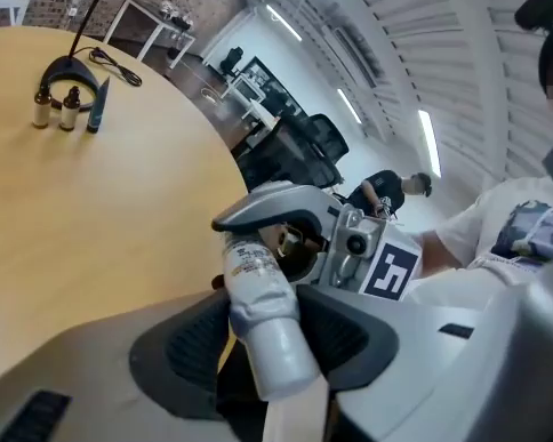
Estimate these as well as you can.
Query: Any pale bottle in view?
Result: Yes
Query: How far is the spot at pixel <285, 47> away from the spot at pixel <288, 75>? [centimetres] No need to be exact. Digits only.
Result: 84
